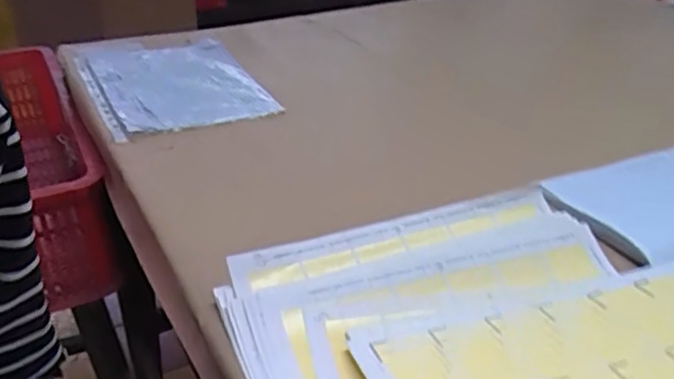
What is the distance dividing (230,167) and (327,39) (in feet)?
1.34

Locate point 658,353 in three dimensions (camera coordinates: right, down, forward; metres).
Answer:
(0.225, 0.115, 0.449)

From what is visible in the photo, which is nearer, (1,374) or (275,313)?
(1,374)

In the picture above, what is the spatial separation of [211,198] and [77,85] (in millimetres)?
319

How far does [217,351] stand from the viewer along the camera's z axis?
489 mm

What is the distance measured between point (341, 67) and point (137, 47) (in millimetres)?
331

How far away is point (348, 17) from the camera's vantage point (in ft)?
3.48

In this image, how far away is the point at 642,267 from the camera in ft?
1.87

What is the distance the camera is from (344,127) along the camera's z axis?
112.3 cm

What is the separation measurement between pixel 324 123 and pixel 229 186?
1.436ft

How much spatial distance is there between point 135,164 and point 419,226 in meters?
0.33

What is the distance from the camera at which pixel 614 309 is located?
50.6 centimetres

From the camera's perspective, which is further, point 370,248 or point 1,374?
point 370,248

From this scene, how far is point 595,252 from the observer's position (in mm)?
577

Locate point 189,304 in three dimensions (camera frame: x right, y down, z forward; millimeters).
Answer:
(-125, 97, 539)

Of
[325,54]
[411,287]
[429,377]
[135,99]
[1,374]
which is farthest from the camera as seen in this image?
[325,54]

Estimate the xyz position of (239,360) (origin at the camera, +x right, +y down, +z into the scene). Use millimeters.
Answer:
(-73, 128, 478)

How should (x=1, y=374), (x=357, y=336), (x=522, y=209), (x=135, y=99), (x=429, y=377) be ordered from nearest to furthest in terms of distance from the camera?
(x=1, y=374) < (x=429, y=377) < (x=357, y=336) < (x=522, y=209) < (x=135, y=99)

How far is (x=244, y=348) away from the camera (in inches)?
19.20

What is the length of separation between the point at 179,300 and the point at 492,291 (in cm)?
27.5

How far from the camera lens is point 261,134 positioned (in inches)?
32.30

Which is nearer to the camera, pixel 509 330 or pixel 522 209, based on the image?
pixel 509 330

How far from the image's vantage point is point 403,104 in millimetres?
1093
